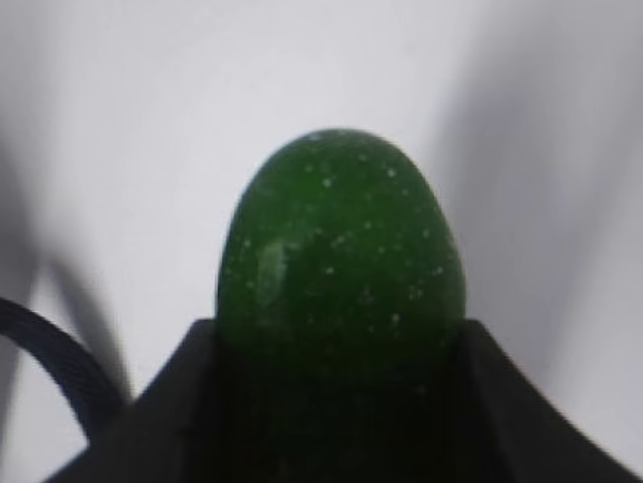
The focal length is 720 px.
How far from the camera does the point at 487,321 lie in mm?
216

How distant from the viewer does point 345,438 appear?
0.329ft

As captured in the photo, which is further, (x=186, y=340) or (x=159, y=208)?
(x=159, y=208)

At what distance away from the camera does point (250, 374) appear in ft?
0.334

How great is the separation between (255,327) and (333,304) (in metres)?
0.012

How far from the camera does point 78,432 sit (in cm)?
26.1

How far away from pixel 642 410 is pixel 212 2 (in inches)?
6.85

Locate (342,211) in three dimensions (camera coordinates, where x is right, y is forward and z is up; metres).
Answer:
(0.003, 0.100, 0.004)

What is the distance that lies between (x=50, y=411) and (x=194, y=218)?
0.092 meters

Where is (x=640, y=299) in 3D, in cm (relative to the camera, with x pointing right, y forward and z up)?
(9.1, 20.6, -1.7)

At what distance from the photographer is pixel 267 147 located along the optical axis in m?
0.220

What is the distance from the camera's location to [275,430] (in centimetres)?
10.1

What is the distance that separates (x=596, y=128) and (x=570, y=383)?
76 millimetres

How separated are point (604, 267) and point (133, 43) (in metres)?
0.154

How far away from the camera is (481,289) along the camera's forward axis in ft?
0.702

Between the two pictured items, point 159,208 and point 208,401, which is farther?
point 159,208

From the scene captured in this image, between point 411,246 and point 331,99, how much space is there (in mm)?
117

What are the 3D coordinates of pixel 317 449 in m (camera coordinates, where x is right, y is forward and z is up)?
(-0.001, 0.101, -0.029)

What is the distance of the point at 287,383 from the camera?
0.100 m

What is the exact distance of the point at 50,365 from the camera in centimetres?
23.5

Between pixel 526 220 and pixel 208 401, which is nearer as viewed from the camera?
pixel 208 401
